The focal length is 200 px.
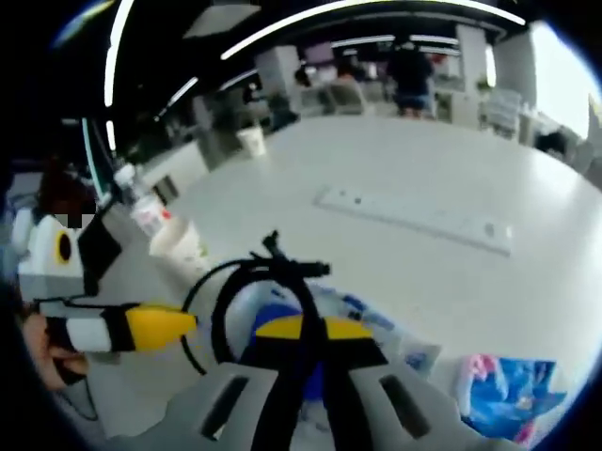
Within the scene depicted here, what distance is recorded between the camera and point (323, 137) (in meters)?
0.554

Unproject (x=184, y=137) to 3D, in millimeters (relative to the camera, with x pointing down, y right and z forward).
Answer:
(-2322, -3126, 3950)

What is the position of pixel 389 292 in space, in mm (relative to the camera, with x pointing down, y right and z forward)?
(60, 77, 173)

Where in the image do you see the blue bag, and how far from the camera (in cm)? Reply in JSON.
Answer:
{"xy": [353, 310], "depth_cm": 16.2}

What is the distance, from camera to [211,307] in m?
0.202

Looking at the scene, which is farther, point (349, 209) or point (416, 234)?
point (349, 209)

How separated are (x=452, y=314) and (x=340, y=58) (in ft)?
11.821

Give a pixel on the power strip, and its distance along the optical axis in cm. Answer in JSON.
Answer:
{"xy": [414, 218], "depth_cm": 23.5}

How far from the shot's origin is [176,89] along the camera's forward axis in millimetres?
3182

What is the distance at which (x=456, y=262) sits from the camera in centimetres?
17.2

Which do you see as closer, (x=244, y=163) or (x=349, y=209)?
(x=349, y=209)

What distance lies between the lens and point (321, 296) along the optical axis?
18.3cm

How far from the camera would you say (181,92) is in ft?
10.838

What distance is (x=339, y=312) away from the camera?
16.8cm

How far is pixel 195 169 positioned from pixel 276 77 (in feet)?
12.238

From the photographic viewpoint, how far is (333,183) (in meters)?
0.339

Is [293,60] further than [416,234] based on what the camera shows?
Yes

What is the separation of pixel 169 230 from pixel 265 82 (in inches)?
207.72

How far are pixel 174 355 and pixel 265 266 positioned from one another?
168mm
